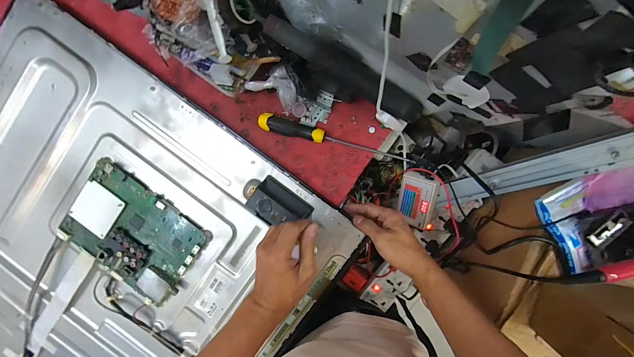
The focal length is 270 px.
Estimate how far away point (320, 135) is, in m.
0.418
